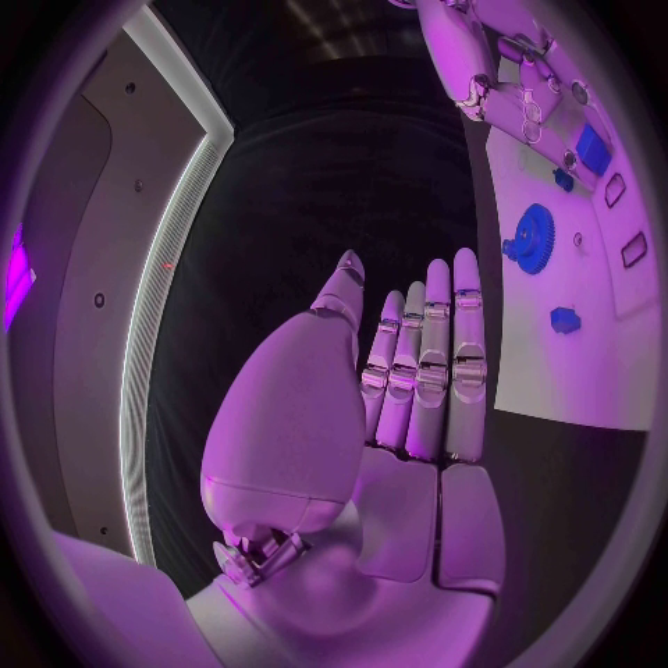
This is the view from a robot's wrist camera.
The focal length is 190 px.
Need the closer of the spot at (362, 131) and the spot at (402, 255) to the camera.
The spot at (402, 255).
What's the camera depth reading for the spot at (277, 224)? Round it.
67 centimeters.
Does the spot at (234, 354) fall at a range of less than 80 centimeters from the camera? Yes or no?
Yes.
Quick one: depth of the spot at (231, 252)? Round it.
72 centimeters.
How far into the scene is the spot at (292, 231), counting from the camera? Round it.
64 centimeters.
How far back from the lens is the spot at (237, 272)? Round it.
69 centimeters.
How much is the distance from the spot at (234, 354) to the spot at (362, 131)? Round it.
90 centimeters.
